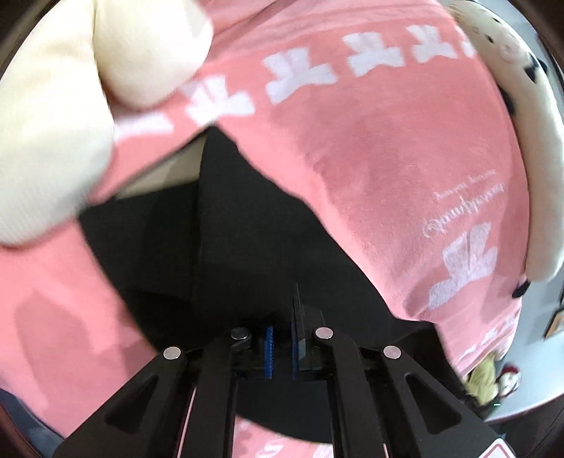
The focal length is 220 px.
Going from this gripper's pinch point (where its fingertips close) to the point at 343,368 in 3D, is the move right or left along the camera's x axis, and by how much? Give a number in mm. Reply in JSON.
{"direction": "right", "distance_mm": 19}

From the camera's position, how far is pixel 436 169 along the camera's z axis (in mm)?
343

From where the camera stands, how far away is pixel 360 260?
0.42m

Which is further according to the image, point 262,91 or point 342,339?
point 262,91

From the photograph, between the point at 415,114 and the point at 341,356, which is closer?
the point at 341,356

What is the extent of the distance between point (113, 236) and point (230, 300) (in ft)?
0.33

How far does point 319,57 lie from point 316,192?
9.49 inches

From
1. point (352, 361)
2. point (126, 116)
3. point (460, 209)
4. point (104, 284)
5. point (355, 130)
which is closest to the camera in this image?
point (352, 361)

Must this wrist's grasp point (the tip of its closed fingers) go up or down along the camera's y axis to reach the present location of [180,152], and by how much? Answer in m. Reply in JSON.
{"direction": "up", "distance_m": 0.124}

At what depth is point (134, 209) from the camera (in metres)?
0.14

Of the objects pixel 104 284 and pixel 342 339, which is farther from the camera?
pixel 104 284

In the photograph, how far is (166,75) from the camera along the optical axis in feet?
0.52

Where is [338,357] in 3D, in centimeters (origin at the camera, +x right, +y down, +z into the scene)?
(1.8, 4.0, 6.2)

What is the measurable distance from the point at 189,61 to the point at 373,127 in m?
0.30

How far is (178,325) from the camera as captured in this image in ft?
0.43

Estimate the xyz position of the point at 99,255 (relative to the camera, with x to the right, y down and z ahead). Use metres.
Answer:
(-0.137, 0.015, 0.119)

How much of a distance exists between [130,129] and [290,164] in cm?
23.8

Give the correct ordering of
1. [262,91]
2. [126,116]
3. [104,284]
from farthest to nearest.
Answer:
[262,91]
[126,116]
[104,284]

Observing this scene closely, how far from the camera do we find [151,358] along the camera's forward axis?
126 mm

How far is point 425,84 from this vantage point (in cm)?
26.8

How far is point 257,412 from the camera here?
14.7 cm

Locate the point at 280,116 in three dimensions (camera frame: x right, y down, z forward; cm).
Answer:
(-0.4, -19.5, 32.1)

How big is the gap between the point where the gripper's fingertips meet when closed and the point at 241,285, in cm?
3.6

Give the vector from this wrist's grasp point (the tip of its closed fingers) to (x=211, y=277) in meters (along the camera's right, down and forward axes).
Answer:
(-0.051, -0.004, 0.018)

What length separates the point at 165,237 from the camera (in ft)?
0.49

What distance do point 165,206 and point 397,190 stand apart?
384mm

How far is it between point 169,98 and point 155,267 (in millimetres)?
226
